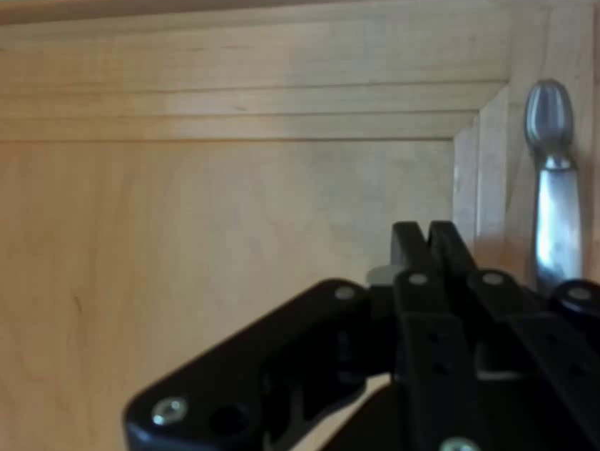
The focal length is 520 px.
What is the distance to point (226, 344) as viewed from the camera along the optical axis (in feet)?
0.337

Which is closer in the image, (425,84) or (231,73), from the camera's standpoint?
(425,84)

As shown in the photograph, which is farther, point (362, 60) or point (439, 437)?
point (362, 60)

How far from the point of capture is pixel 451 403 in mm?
78

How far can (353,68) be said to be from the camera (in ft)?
0.713

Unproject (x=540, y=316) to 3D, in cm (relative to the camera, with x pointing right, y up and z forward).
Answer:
(4.8, -1.8, 10.2)

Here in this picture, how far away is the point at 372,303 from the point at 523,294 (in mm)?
35

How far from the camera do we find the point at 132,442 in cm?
8.1

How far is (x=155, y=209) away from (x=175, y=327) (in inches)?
2.09

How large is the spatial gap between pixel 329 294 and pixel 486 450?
5.5 cm

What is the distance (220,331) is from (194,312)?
0.047 ft

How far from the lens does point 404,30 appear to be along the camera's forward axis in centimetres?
21.3

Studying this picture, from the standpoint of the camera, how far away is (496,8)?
0.204 m

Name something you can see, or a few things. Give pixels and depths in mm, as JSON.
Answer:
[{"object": "door panel", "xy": [192, 256], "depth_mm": 231}]

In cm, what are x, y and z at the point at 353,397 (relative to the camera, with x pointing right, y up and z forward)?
(1.3, -4.1, 12.5)

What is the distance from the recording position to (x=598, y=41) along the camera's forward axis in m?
0.191

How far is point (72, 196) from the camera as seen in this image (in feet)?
0.822

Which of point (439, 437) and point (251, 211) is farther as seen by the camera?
point (251, 211)
